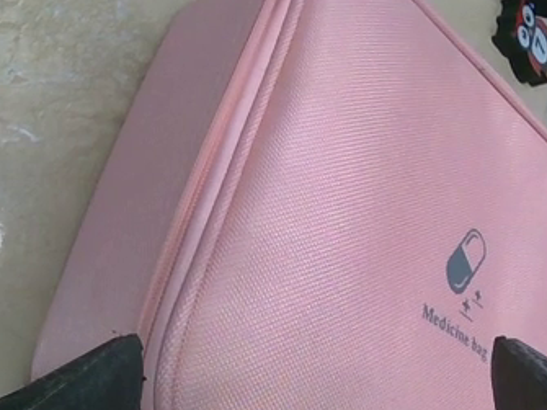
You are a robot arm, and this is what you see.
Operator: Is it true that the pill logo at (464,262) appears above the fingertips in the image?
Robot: Yes.
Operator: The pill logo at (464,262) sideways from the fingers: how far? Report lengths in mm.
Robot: 60 millimetres to the right.
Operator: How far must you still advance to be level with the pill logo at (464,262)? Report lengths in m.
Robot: 0.102 metres.
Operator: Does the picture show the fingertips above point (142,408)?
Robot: Yes.
